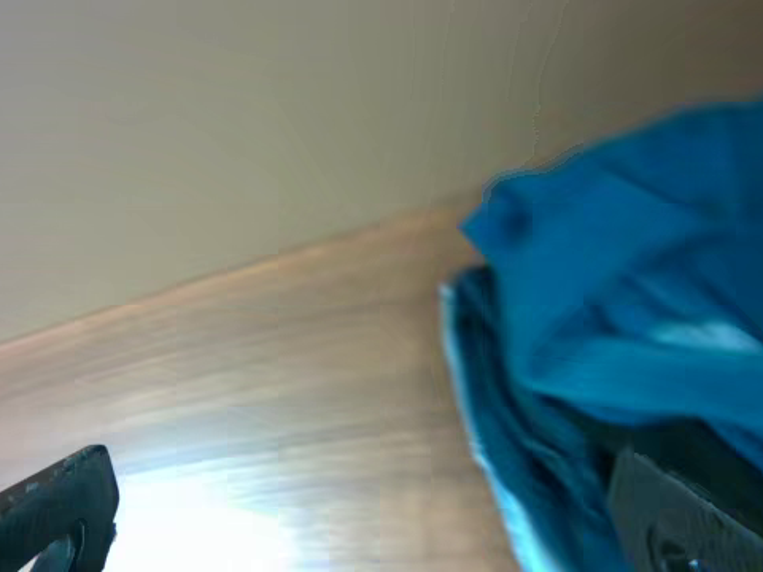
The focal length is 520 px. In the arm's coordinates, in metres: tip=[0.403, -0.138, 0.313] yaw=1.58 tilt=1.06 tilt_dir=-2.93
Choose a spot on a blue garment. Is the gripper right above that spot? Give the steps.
Blue garment: at (709, 221)
Going straight down, the gripper lands: below the image
Gap right in the image: about 0.124 m
Gap up in the image: about 0.149 m
Image right, in the arm's axes = (cos(yaw), sin(yaw)) = (cos(1.58), sin(1.58)) = (-0.009, 1.000)
Image up, in the arm's axes = (-sin(yaw), cos(yaw)) = (-1.000, -0.009)
Move = gap right * image right + gap up * image up = 0.124 * (-0.009, 1.000) + 0.149 * (-1.000, -0.009) = (-0.150, 0.123) m
New position = tip + move = (0.403, -0.138) + (-0.150, 0.123) = (0.253, -0.015) m
Distance to move = sqrt((-0.150)^2 + 0.123^2) = 0.194 m
Lined up (within 0.02 m)? 0.194 >= 0.02, so no
